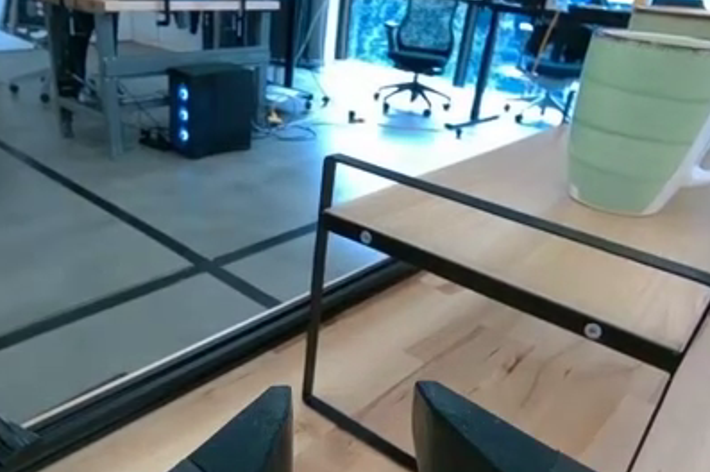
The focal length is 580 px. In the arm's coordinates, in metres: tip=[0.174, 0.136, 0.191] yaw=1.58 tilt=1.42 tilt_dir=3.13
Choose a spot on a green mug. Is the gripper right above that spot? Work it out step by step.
Green mug: at (662, 93)
Where the gripper would land: below the picture
Gap right in the picture ≈ 0.197 m
Gap up in the picture ≈ 0.263 m
Picture right, in the arm's axes = (cos(yaw), sin(yaw)) = (cos(1.58), sin(1.58)) = (-0.009, 1.000)
Picture up, in the arm's axes = (-sin(yaw), cos(yaw)) = (-1.000, -0.009)
Move = gap right * picture right + gap up * picture up = 0.197 * (-0.009, 1.000) + 0.263 * (-1.000, -0.009) = (-0.265, 0.195) m
Goal = tip + move = (0.174, 0.136) + (-0.265, 0.195) = (-0.091, 0.331) m
Length of the move = sqrt((-0.265)^2 + 0.195^2) = 0.329 m
Lined up (within 0.02 m)? 0.329 >= 0.02, so no
